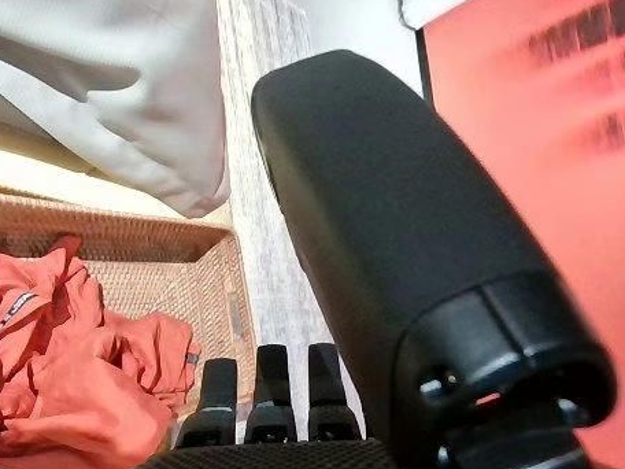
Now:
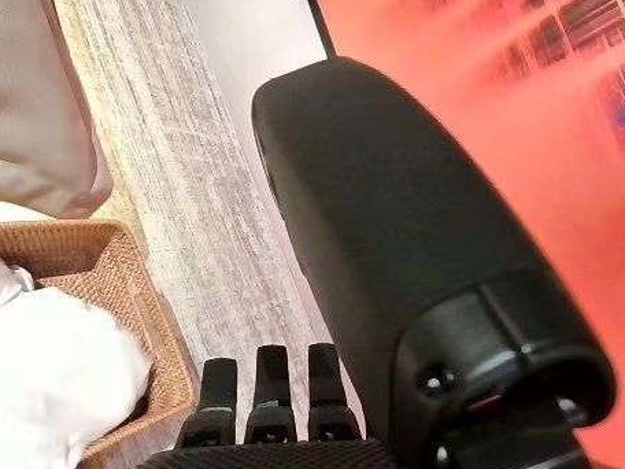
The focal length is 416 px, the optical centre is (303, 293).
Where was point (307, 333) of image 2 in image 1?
hidden
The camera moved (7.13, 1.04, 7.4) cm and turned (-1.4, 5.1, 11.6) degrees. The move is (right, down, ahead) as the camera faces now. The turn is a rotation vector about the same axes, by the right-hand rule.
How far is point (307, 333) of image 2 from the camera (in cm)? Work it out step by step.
In image 1: hidden, so can't triangulate
Estimated depth: about 152.7 cm
